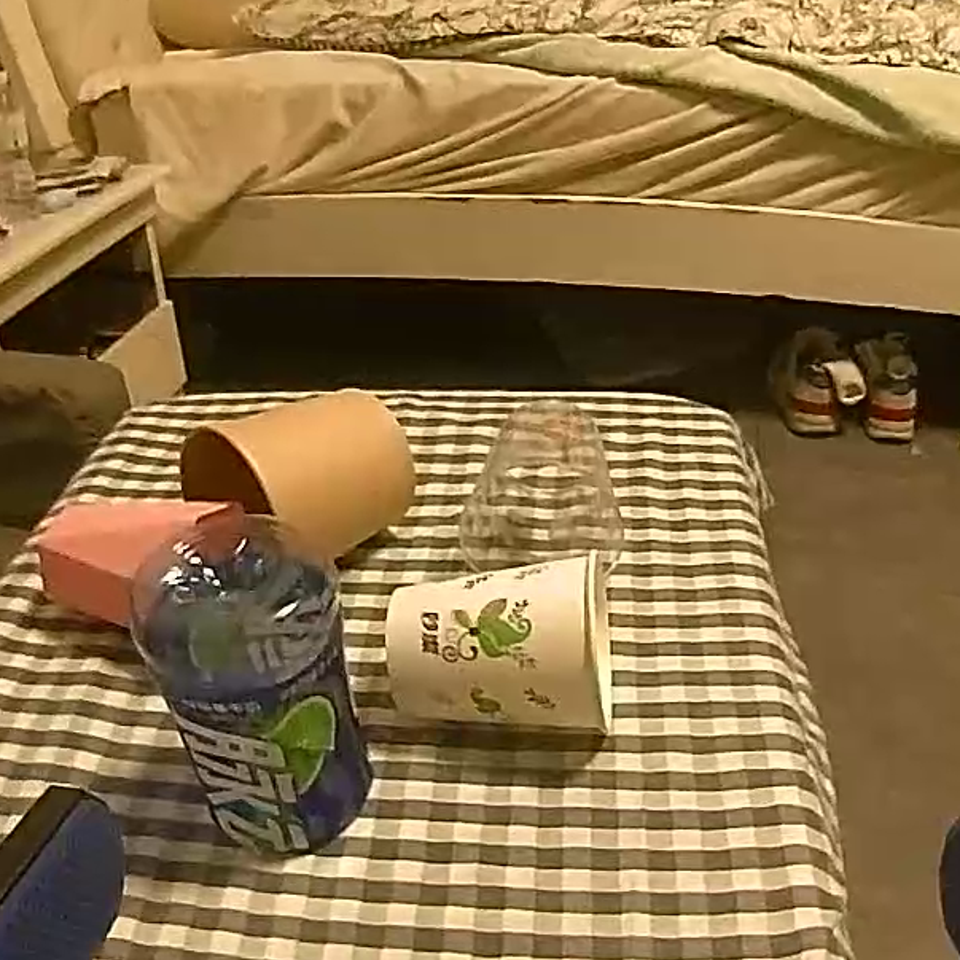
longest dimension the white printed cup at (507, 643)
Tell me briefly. Somewhere around 0.086 m.
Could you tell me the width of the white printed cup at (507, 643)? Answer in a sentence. I'd put it at 0.060 m.
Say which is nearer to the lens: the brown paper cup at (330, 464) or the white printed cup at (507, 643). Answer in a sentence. That's the white printed cup.
